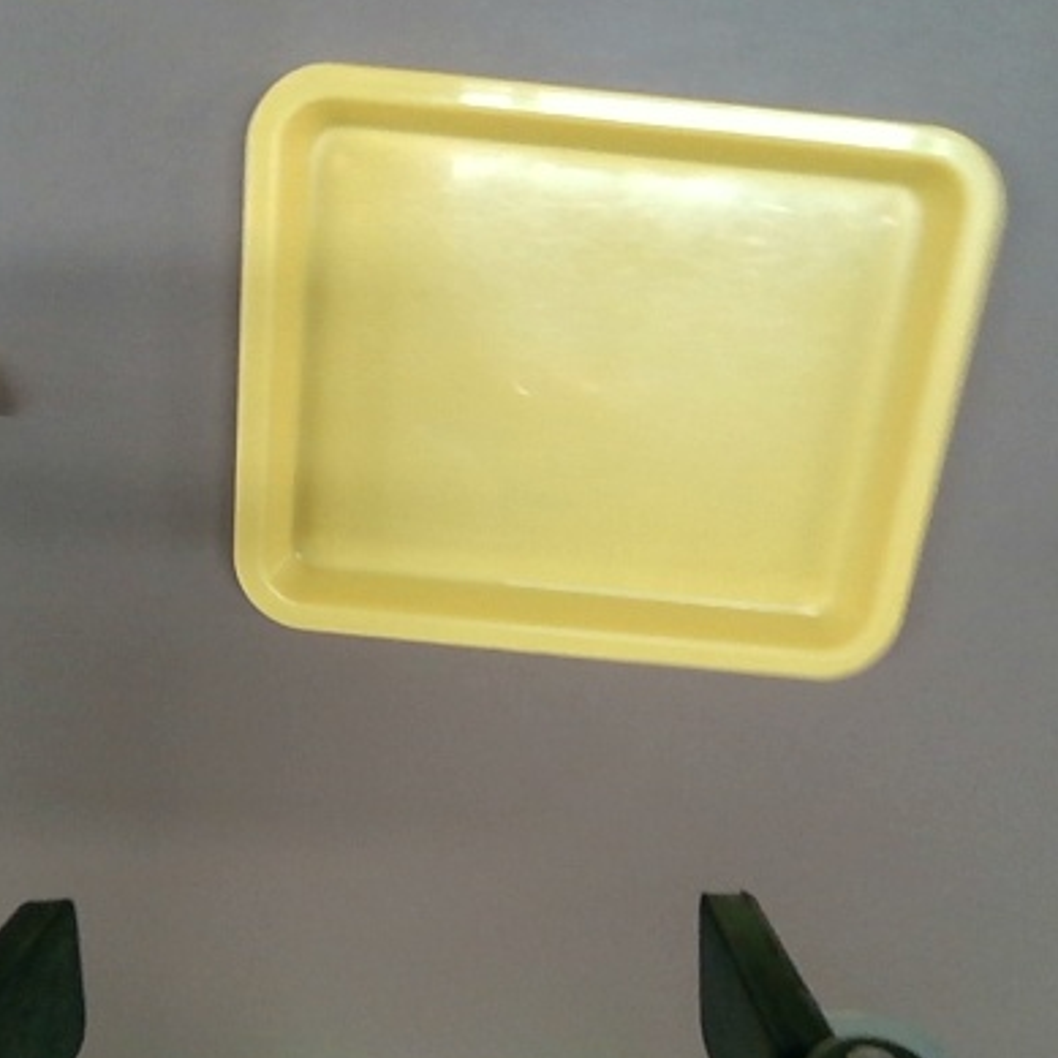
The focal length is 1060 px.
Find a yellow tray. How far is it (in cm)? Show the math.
Location: (588, 107)
Opposite edges: (239, 339), (956, 412)
Size in the image = √((956 − 239)² + (412 − 339)²) = 721 px
Physical size ≈ 33.6 cm
Depth = focal length × physical size ÷ size in the image = 1060 × 33.6 ÷ 721 = 49.4 cm
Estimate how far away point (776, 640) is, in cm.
53.3
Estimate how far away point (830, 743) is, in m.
0.570
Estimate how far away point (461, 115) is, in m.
0.459
